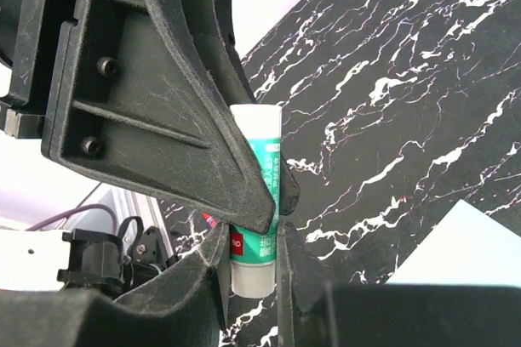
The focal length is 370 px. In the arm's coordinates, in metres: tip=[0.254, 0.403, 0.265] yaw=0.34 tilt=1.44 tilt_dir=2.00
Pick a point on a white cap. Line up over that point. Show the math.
White cap: pixel (251, 275)
Going straight down, the gripper lands at: (254, 229)
Error right in the image ≈ 0.001 m
Error up in the image ≈ -0.019 m
Image right, in the arm's axes = (cos(yaw), sin(yaw)) = (cos(0.34), sin(0.34)) = (0.943, 0.333)
Image up, in the arm's axes = (-sin(yaw), cos(yaw)) = (-0.333, 0.943)
Move = error right × image right + error up × image up = 0.001 × (0.943, 0.333) + (-0.019) × (-0.333, 0.943) = (0.007, -0.018) m
New position = tip + move = (0.254, 0.403) + (0.007, -0.018) = (0.261, 0.385) m
Length of the move = √(0.007² + (-0.018)²) = 0.019 m
Lined up before the move (within 0.02 m)? 0.019 < 0.02, so yes
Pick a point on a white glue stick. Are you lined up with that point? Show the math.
White glue stick: pixel (256, 117)
Going straight down, the gripper lands at: (254, 229)
Error right in the image ≈ 0.023 m
Error up in the image ≈ 0.026 m
Image right, in the arm's axes = (cos(yaw), sin(yaw)) = (cos(0.34), sin(0.34)) = (0.943, 0.333)
Image up, in the arm's axes = (-sin(yaw), cos(yaw)) = (-0.333, 0.943)
Move = error right × image right + error up × image up = 0.023 × (0.943, 0.333) + 0.026 × (-0.333, 0.943) = (0.013, 0.032) m
New position = tip + move = (0.254, 0.403) + (0.013, 0.032) = (0.267, 0.435) m
Length of the move = √(0.013² + 0.032²) = 0.035 m
Lined up (within 0.02 m)? 0.035 ≥ 0.02, so no
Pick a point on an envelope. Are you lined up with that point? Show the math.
Envelope: pixel (472, 253)
Going straight down, the gripper lands at: (254, 229)
Error right in the image ≈ 0.059 m
Error up in the image ≈ 0.049 m (measured parallel to the ground, though from here the point appears below the landing spot)
Image right, in the arm's axes = (cos(yaw), sin(yaw)) = (cos(0.34), sin(0.34)) = (0.943, 0.333)
Image up, in the arm's axes = (-sin(yaw), cos(yaw)) = (-0.333, 0.943)
Move = error right × image right + error up × image up = 0.059 × (0.943, 0.333) + 0.049 × (-0.333, 0.943) = (0.039, 0.066) m
New position = tip + move = (0.254, 0.403) + (0.039, 0.066) = (0.293, 0.469) m
Length of the move = √(0.039² + 0.066²) = 0.077 m
Lined up (within 0.02 m)? 0.077 ≥ 0.02, so no
